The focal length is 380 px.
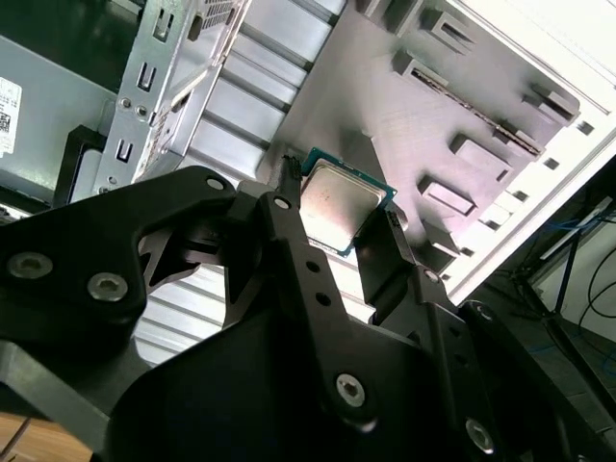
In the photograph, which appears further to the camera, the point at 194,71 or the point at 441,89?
the point at 441,89

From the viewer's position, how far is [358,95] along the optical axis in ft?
1.059

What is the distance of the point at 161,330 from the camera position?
1.603 ft

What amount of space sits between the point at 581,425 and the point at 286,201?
9.2cm

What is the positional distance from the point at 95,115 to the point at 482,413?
195 millimetres

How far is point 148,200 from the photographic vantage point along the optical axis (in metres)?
0.090

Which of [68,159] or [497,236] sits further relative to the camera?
[497,236]

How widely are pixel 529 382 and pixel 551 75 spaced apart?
0.313 metres

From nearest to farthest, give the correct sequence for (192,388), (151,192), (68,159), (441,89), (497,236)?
(192,388) < (151,192) < (68,159) < (441,89) < (497,236)

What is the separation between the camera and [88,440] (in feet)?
0.198

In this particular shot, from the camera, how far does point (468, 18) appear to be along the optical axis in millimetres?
288

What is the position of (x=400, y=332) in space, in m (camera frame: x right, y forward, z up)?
(0.026, 0.106, -0.029)

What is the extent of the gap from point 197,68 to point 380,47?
0.513 feet

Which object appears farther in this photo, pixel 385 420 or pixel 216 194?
pixel 216 194

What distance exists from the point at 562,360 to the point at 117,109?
220.4 cm

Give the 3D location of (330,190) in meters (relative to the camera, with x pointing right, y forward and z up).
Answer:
(0.009, 0.143, 0.015)

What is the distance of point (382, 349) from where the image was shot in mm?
84

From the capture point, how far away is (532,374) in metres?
0.096

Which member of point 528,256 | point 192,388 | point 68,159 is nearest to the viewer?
point 192,388

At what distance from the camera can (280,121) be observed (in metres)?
0.341

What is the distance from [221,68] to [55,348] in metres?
0.300

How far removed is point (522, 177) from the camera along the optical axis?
0.370 meters

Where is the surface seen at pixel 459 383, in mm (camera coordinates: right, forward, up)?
(31, 77, -32)
